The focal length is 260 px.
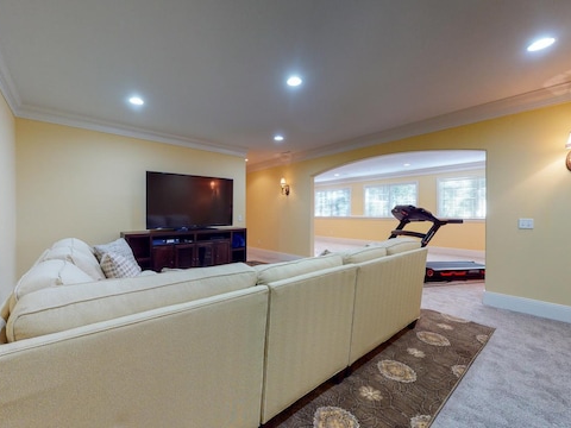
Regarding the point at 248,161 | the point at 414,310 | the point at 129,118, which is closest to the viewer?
the point at 414,310

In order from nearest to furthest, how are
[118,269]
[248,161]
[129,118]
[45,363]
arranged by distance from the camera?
[45,363] < [118,269] < [129,118] < [248,161]

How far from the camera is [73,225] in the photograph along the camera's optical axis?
133 inches

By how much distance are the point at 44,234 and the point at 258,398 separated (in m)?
3.58

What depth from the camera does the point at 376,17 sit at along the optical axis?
1.79 metres

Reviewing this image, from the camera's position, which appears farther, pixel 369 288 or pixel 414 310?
pixel 414 310

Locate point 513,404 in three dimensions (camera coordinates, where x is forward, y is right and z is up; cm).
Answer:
(170, 137, -116)

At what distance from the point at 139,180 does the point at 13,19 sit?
2528 millimetres

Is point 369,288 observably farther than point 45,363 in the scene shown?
Yes

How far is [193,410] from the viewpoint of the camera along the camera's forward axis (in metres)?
1.03

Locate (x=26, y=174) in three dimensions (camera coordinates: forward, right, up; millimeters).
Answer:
(3045, -3246, 500)

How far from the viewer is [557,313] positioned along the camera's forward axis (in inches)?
121

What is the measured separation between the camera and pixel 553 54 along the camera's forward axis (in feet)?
7.67

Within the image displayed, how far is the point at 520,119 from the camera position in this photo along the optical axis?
3264 mm

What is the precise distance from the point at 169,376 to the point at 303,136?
4.10 meters

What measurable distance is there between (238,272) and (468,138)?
3.74m

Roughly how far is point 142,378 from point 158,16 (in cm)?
209

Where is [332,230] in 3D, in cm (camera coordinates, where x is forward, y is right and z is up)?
(974, 165, -58)

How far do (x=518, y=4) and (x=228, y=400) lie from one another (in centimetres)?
280

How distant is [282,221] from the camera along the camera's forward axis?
6.10m

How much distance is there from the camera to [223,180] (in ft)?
15.8

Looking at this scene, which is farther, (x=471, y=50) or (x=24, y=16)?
(x=471, y=50)

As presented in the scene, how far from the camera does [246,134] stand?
434cm
